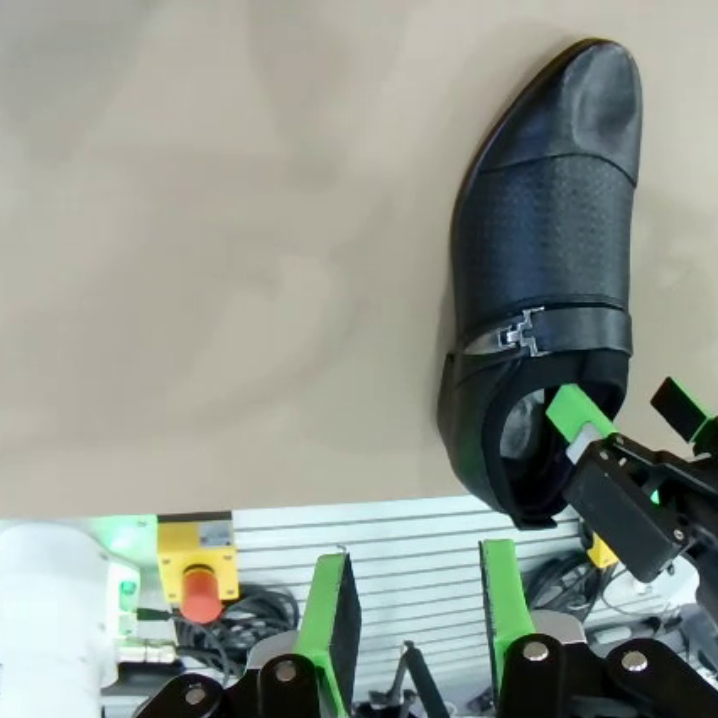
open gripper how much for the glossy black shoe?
3.9 inches
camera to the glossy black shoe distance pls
11.7 inches
